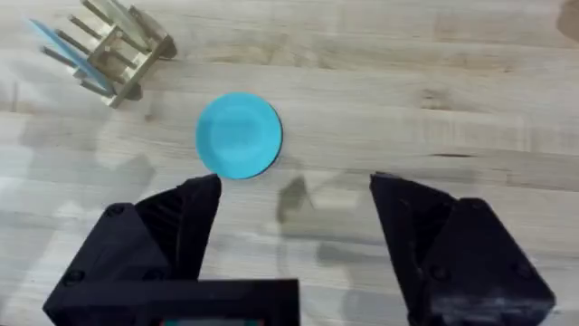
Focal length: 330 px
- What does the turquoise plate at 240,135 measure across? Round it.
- 12 cm
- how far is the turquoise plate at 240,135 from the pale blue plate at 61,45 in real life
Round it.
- 21 cm
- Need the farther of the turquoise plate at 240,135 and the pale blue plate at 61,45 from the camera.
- The turquoise plate
